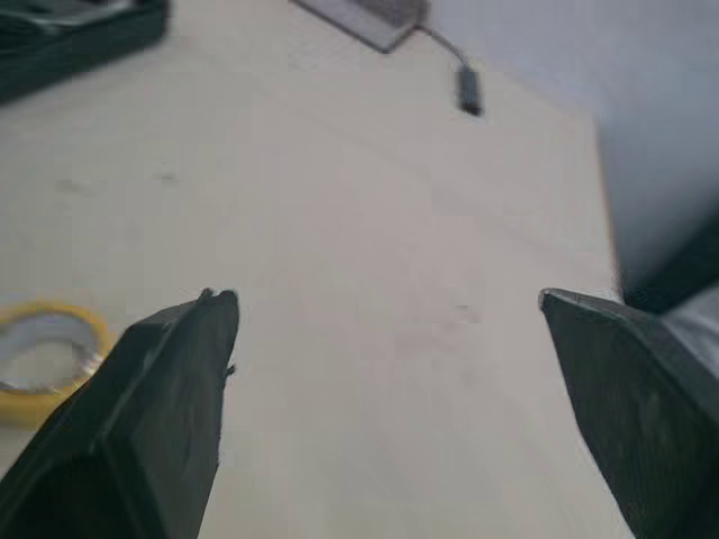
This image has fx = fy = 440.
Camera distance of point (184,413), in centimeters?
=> The camera is 6.7 cm from point (184,413).
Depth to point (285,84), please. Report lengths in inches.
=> 14.8 in.
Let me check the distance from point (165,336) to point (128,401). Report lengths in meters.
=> I'd say 0.013 m.
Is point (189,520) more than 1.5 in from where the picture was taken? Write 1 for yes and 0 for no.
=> 1
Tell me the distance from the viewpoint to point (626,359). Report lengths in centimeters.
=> It's roughly 6.8 cm from the lens.
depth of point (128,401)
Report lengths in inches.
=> The camera is 2.2 in from point (128,401).
